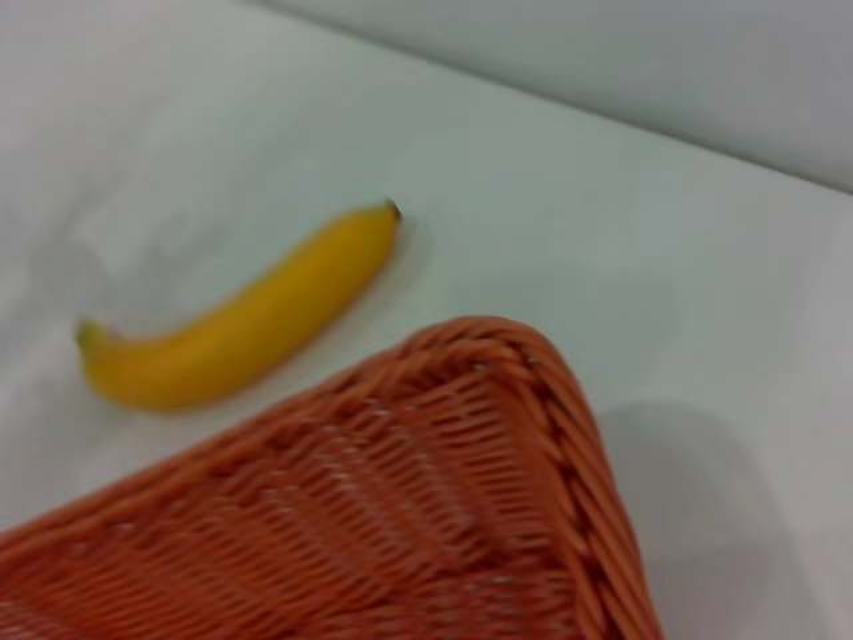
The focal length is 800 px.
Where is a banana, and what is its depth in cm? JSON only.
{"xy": [239, 322], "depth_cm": 38.6}
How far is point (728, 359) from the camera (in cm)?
34.1
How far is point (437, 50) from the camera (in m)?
0.50
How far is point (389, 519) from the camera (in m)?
0.29
